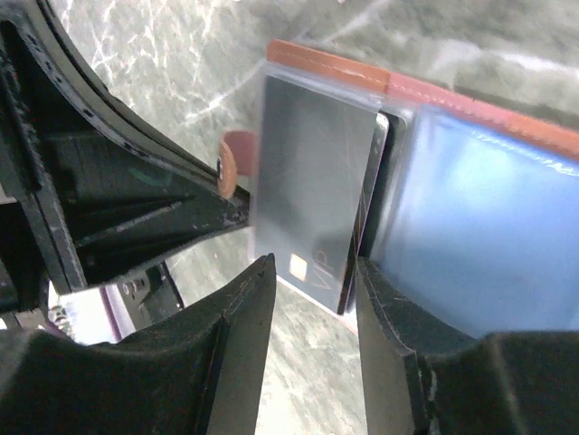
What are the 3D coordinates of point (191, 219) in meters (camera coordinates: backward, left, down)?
(-0.177, 0.042, 0.001)

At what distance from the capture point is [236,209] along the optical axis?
0.181 meters

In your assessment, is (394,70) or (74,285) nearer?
(394,70)

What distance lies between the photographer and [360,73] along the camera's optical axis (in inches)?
5.17

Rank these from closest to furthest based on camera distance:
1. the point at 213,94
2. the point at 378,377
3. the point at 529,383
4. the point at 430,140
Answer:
1. the point at 529,383
2. the point at 378,377
3. the point at 430,140
4. the point at 213,94

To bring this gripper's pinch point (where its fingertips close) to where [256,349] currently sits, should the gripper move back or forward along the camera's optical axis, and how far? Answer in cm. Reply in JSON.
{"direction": "back", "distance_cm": 4.0}

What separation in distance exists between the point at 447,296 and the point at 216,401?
79 millimetres

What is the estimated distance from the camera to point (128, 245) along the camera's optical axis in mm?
170

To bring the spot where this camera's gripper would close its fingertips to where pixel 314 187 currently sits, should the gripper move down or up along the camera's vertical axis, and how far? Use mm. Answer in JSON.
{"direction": "up", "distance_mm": 30}

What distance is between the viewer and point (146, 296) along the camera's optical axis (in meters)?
0.346

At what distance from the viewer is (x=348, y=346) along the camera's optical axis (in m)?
0.174

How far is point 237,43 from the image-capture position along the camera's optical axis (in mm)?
183

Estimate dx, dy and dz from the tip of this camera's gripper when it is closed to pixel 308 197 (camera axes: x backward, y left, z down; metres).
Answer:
(-0.006, 0.002, -0.026)

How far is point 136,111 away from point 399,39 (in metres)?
0.222

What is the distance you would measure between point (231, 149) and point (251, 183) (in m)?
0.019

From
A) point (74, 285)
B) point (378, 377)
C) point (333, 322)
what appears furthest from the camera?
point (333, 322)

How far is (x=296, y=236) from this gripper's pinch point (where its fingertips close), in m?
0.022

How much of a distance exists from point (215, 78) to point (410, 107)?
0.391 feet

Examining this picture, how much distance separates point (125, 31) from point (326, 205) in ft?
0.696

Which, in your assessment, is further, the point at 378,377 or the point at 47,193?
the point at 47,193

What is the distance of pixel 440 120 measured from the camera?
0.110 metres

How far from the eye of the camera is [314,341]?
0.632 ft

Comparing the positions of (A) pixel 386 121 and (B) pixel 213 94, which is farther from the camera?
(B) pixel 213 94

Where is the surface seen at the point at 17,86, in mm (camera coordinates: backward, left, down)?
(-114, 74, -36)

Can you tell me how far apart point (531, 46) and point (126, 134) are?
12.5cm

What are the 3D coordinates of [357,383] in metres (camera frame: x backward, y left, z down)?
(-0.175, -0.031, 0.075)

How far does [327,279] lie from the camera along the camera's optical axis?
0.159 m
